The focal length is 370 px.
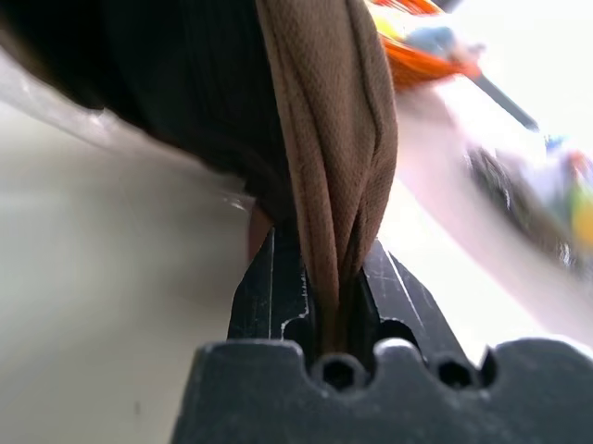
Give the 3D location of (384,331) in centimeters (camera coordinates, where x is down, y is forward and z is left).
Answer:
(1.9, 6.3, -1.6)

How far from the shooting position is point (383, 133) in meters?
0.07

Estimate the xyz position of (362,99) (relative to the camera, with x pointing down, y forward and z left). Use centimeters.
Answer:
(-2.4, 7.1, -1.4)

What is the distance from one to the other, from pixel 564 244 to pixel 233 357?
361mm

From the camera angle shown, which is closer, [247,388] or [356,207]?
[247,388]

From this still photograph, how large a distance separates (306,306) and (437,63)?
1.311 ft

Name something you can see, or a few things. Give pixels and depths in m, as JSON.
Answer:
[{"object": "brown fabric", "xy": [334, 110], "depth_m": 0.065}]

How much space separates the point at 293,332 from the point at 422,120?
0.37 m

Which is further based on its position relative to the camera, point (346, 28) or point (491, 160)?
point (491, 160)

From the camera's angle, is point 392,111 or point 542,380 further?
point 392,111

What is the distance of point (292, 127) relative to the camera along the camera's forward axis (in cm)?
6.6

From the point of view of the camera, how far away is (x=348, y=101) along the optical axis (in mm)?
68

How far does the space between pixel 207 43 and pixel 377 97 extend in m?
0.04

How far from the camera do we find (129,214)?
0.17 m

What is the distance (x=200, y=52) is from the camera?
0.08 metres

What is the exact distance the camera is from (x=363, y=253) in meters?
0.07

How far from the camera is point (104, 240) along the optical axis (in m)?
0.15

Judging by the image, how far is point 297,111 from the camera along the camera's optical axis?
0.213ft
